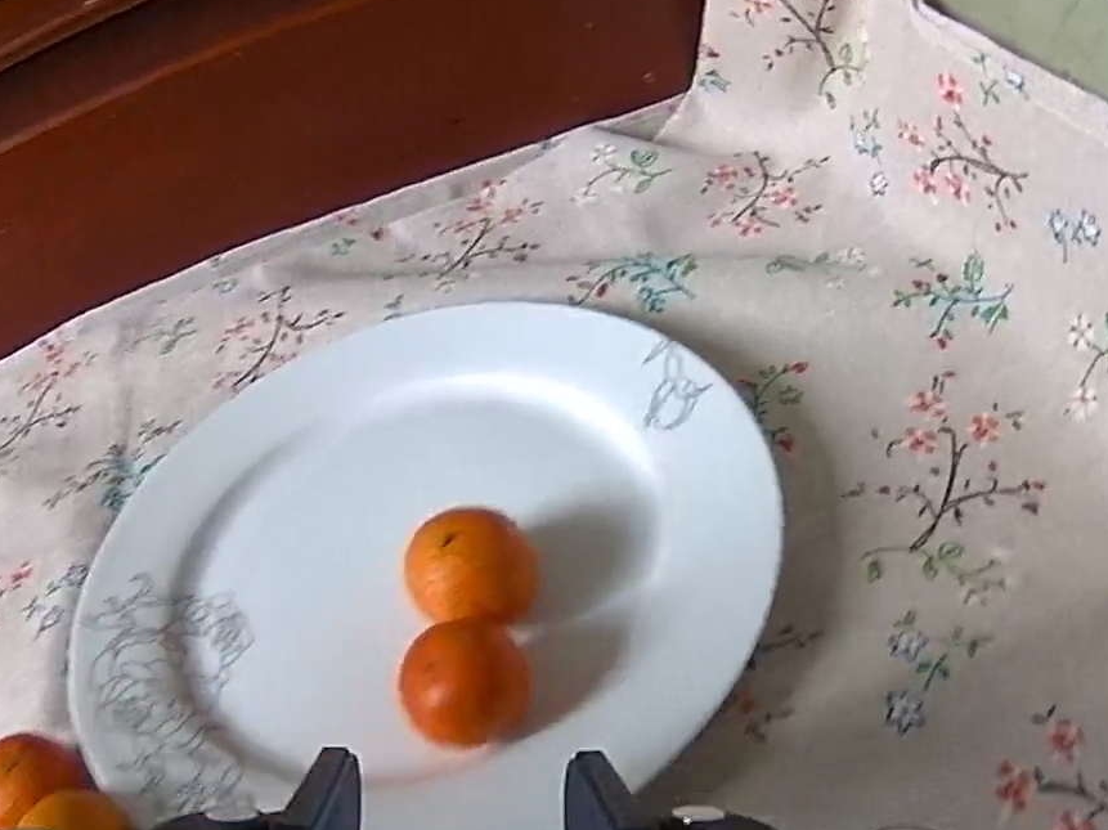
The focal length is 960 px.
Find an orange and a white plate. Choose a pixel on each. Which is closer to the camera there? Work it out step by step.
Orange: at (469, 561), depth ~ 23.0 cm
White plate: at (247, 619), depth ~ 27.3 cm
Compare the depths: 23.0 < 27.3
Closer to the camera: orange
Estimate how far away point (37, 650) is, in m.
0.294
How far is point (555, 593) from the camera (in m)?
0.246
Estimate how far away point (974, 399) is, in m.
0.253
